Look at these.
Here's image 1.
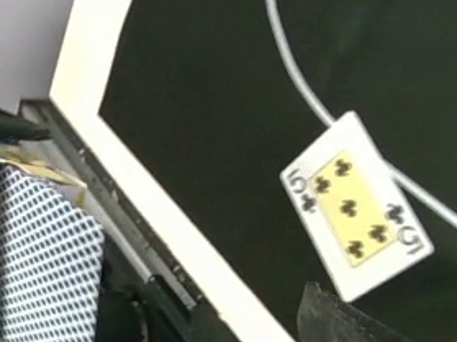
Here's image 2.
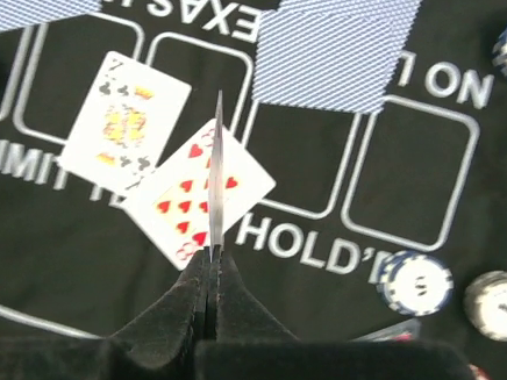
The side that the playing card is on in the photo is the left.
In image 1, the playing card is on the right.
